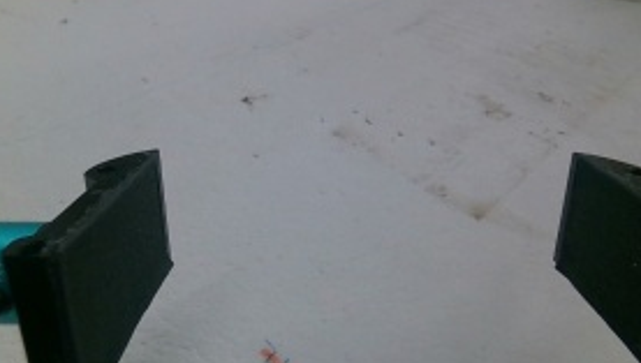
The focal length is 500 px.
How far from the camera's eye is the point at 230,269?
161 mm

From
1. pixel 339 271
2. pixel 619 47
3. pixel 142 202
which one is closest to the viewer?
pixel 142 202

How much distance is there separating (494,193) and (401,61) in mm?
116

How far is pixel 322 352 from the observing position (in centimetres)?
13.9

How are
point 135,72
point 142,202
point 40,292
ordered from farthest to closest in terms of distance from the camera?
point 135,72, point 142,202, point 40,292

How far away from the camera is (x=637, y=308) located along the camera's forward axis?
8.3 centimetres

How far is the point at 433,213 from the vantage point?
18.7 centimetres

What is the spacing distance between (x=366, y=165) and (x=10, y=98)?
0.587ft

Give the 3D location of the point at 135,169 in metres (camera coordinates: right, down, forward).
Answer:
(-0.034, -0.002, 0.092)

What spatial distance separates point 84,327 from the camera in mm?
70

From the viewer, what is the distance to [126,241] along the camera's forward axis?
84 mm

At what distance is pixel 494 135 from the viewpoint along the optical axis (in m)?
0.234

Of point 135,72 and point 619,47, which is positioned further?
point 619,47

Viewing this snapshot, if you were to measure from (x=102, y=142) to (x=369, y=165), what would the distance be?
0.115m

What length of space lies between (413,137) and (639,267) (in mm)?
149

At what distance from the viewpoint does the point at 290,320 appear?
14.7 centimetres

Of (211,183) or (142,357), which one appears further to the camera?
(211,183)

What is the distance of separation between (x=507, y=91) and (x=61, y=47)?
25.4cm

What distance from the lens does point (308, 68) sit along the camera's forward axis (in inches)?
10.97

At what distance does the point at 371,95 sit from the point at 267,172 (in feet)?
0.276

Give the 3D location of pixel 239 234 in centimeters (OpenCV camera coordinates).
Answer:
(-2.8, 1.8, 17.4)

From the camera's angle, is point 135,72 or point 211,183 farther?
point 135,72

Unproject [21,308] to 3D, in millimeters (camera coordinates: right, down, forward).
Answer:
(-40, 17, 66)
